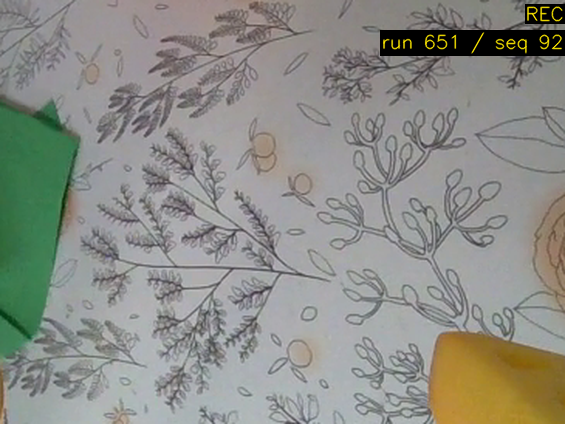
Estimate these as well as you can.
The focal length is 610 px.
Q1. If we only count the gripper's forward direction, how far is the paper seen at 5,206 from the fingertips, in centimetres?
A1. around 19.5 centimeters

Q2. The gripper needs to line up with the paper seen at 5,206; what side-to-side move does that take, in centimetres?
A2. 10.4 centimeters to the left

